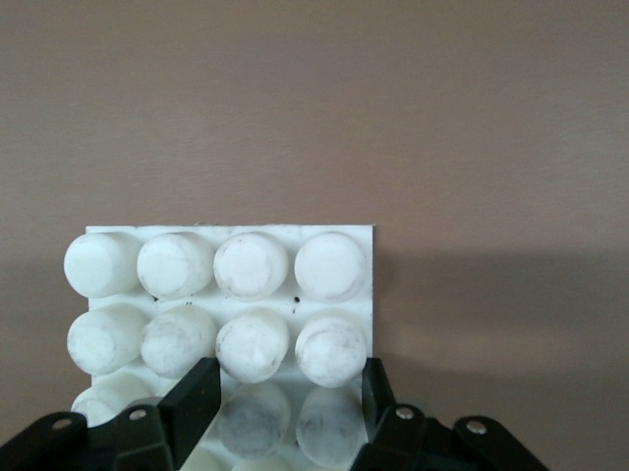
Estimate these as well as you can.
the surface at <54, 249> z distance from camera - 176 mm.
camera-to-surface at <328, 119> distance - 157 mm.
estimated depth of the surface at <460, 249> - 153 mm.
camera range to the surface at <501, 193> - 150 mm.
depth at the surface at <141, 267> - 149 mm.
